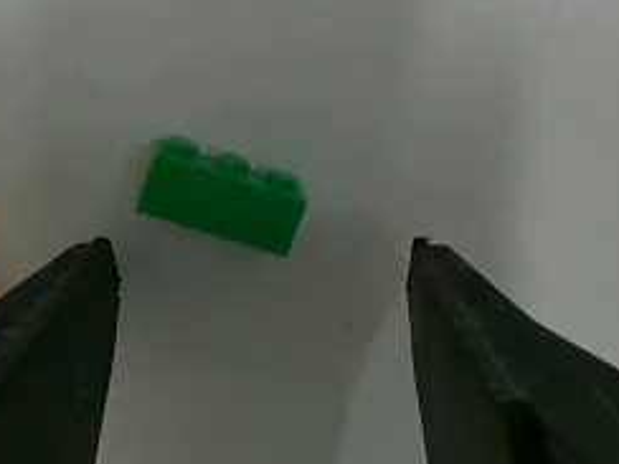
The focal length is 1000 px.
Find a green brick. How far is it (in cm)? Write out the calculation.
Position in the image: (209, 191)
Edges: (148, 172), (301, 218)
Span in the image = √((301 - 148)² + (218 - 172)²) = 160 px
Actual span ≈ 2.4 cm
Depth = focal length · actual span / span in the image = 1000 · 2.4 / 160 = 15.0 cm
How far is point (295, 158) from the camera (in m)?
0.151
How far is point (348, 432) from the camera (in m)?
0.163
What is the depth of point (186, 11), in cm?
14.3
